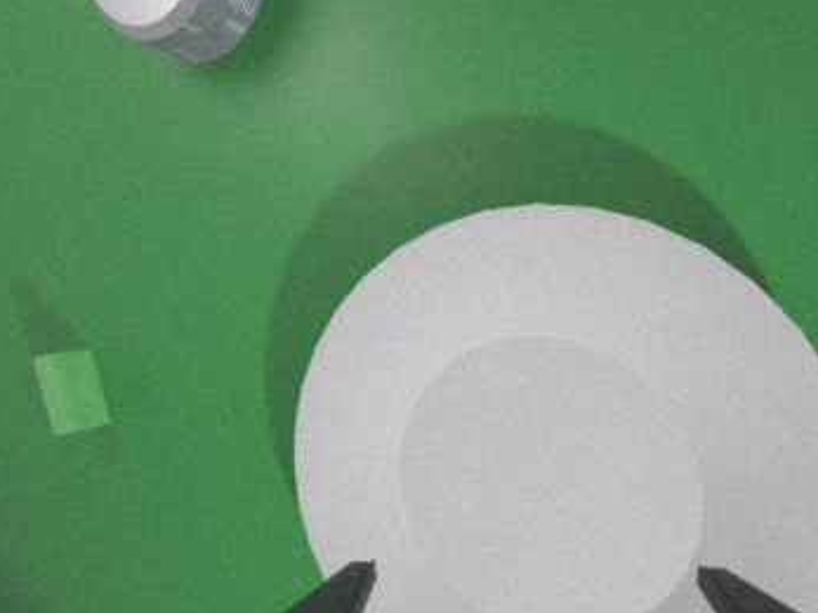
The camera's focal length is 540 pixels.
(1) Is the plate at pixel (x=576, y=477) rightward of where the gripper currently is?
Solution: Yes.
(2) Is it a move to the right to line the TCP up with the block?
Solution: No.
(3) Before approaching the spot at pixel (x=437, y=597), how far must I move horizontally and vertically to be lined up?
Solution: 3.7 centimeters to the left and 9.1 centimeters down.
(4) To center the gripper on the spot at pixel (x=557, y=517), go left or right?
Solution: Right.
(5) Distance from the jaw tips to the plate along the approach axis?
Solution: Approx. 11.2 centimeters.
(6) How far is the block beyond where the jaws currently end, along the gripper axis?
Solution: Approx. 20.6 centimeters.
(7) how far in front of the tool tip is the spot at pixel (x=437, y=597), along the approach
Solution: Approx. 13.1 centimeters.
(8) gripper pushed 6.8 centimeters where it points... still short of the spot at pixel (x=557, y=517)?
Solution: Yes.
